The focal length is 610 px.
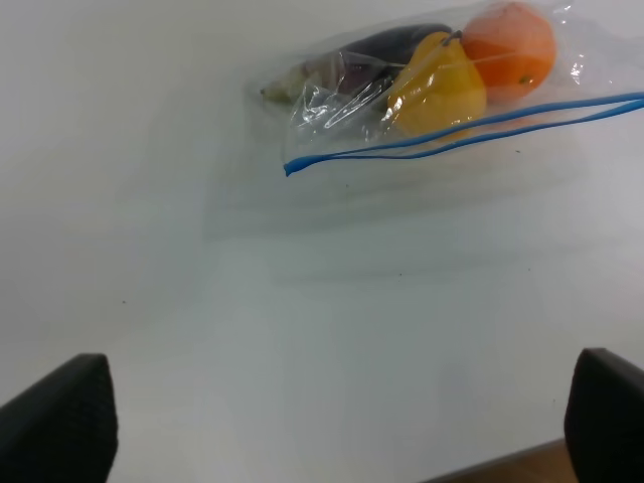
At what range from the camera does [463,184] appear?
463mm

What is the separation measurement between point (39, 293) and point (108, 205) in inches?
3.09

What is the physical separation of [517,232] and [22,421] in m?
0.39

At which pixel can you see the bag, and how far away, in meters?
(342,85), 0.515 meters

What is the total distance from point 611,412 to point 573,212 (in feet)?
1.26

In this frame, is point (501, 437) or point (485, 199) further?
point (485, 199)

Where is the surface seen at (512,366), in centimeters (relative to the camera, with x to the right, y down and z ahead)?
(11.2, 7.3, 37.1)

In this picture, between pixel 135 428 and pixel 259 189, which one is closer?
pixel 135 428

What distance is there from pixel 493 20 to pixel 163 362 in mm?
347

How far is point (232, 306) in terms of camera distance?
38.6cm

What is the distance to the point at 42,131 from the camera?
0.47m

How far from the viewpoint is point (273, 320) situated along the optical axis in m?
0.38

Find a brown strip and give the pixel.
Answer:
(504, 464)

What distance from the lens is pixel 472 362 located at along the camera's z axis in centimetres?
37.1

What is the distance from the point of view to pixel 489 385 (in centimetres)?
36.3

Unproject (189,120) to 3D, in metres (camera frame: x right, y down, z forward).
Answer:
(-0.110, -0.100, 0.491)

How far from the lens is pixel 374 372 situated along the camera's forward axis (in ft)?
1.19

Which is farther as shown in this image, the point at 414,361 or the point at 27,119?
the point at 27,119

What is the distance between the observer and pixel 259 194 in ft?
1.46
